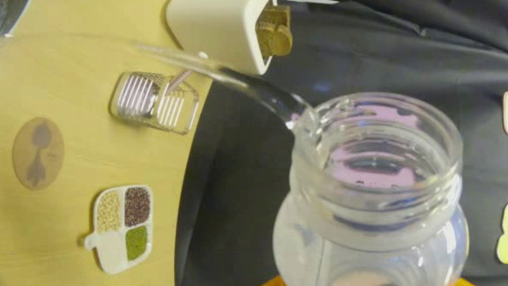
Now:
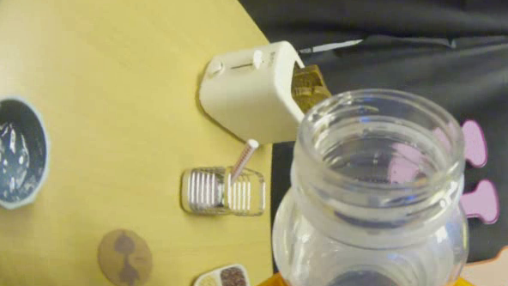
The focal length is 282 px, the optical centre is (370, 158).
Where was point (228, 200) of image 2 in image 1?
[157, 112]
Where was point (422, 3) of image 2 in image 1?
out of view
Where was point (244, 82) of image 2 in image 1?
[216, 2]
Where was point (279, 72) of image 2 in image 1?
[252, 2]
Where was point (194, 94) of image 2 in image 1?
[163, 3]
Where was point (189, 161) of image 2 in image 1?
[133, 63]
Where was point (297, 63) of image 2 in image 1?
[271, 0]
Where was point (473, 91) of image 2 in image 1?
[424, 80]
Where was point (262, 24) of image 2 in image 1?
out of view
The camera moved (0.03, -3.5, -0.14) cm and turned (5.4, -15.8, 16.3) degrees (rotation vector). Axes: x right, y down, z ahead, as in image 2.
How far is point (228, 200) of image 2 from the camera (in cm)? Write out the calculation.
In image 1: (157, 112)
Lens distortion: too large to triangulate
Depth ≈ 33.5 cm
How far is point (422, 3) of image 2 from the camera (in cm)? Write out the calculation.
In image 1: out of view, so can't triangulate
Depth ≈ 72.7 cm
